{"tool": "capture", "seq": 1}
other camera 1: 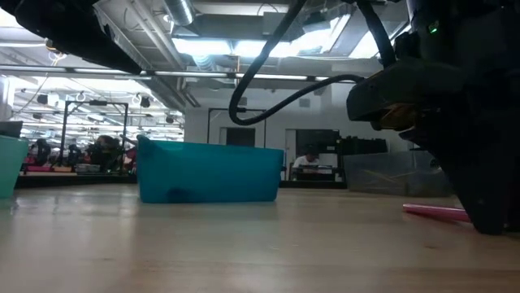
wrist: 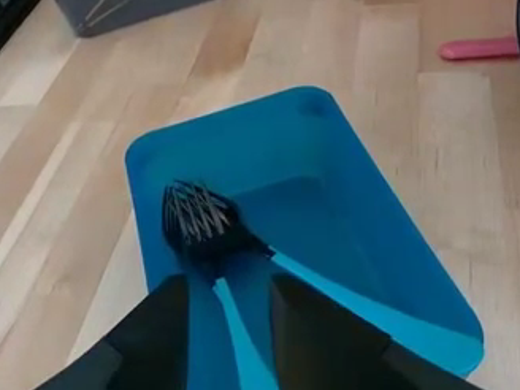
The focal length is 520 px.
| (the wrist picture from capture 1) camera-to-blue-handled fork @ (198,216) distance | 31 cm |
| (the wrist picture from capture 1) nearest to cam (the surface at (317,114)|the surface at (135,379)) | The surface at (135,379) |
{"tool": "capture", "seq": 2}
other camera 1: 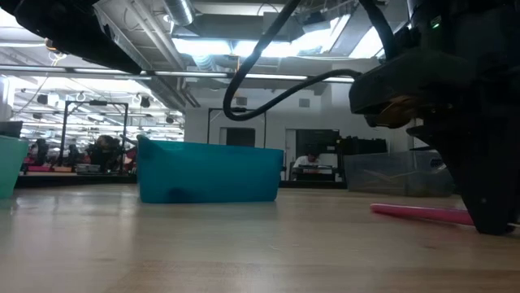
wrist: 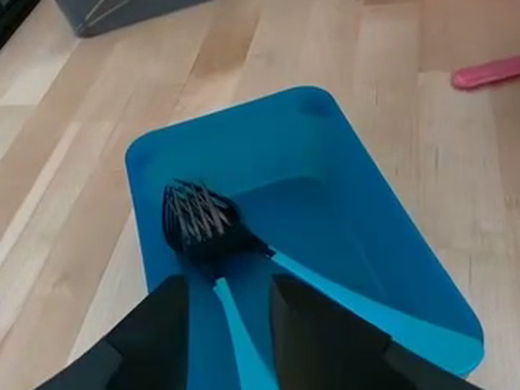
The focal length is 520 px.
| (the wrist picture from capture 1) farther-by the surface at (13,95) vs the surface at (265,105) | 16 cm |
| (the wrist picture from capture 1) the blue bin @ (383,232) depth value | 29 cm |
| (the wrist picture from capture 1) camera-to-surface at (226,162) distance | 33 cm |
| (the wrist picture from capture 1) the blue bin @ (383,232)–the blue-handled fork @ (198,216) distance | 11 cm |
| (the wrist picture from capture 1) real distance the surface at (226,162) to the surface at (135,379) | 28 cm |
